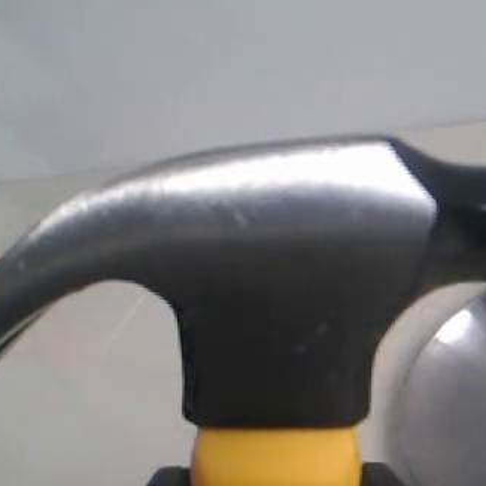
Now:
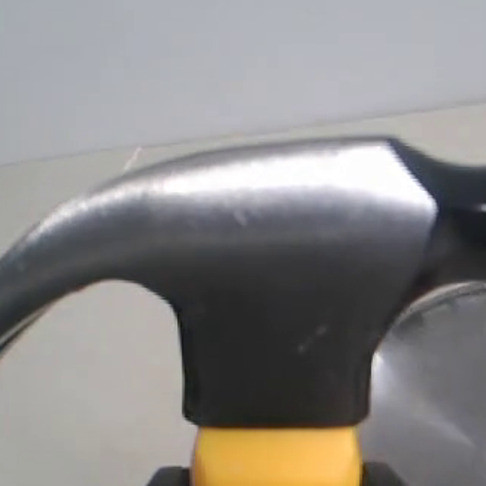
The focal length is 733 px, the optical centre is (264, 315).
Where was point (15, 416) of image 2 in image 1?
[137, 374]
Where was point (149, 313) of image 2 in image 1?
hidden
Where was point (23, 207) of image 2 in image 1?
hidden
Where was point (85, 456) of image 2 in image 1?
hidden
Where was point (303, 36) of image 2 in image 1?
[419, 43]
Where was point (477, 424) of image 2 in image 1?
out of view
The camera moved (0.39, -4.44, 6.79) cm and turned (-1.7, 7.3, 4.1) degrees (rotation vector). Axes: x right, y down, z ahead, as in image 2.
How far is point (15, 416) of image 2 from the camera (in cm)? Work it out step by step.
Same point in image 1: (137, 374)
Lens distortion: small
Corrected for the turn = (137, 374) rotated by (1.7, -7.3, -4.1) degrees = (43, 366)
Shift in y = 366 - 416 = -50 px
Pixels from centre = 366 - 315 = 51 px
Depth = (focal length · move down - pixels from centre · move ahead) / shift = (733 · (-4.44) - 51 · 6.79) / (-50) = (-3254.52 - 346.29) / (-50) = -3600.81 / (-50) = 72.0 cm
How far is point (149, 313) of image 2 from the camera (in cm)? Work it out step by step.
Same point in image 1: hidden, so can't triangulate
Depth by eye ≈ 68.2 cm
